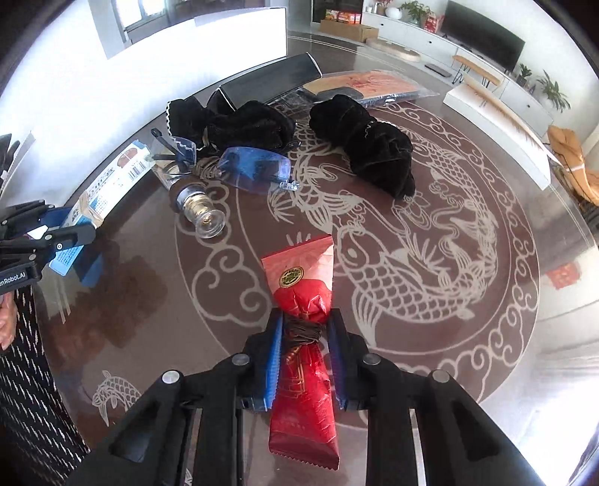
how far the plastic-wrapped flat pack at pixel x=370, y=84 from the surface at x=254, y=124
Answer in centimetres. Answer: About 19 cm, straight-line.
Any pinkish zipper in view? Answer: no
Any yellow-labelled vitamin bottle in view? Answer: no
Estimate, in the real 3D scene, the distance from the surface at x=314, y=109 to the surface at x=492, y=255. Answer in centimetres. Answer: It comes to 20 cm.
